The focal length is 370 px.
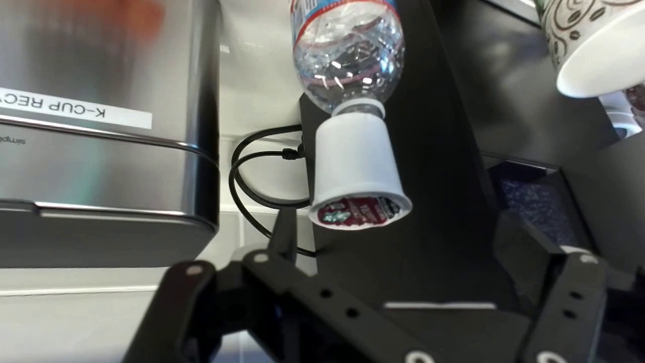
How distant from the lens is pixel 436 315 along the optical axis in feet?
0.306

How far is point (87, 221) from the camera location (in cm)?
20.1

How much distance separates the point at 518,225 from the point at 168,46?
24.8 cm

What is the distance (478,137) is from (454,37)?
3.44 inches

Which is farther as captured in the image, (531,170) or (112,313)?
(112,313)

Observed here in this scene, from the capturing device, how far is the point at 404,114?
0.271 metres

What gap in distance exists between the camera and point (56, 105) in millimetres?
208

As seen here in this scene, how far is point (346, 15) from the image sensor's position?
19.3 centimetres

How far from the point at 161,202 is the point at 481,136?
0.194m

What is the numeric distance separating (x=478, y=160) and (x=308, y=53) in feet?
0.376

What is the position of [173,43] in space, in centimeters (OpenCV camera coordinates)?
(-10.9, -10.0, 26.5)

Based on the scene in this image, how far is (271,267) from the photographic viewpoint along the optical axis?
4.32 inches

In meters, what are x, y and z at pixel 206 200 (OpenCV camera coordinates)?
(-0.077, 0.011, 0.239)

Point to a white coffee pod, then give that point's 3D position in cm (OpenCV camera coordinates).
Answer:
(357, 156), at (1.5, -1.2, 17.0)

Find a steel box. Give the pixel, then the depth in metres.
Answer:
(96, 166), 0.206 metres

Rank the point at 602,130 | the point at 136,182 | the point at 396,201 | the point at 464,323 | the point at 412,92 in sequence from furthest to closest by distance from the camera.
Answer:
the point at 602,130
the point at 412,92
the point at 136,182
the point at 396,201
the point at 464,323

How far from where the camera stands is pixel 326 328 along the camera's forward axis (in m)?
0.081

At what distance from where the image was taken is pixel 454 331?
87 mm

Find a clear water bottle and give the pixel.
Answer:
(347, 60)

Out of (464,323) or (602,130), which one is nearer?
(464,323)
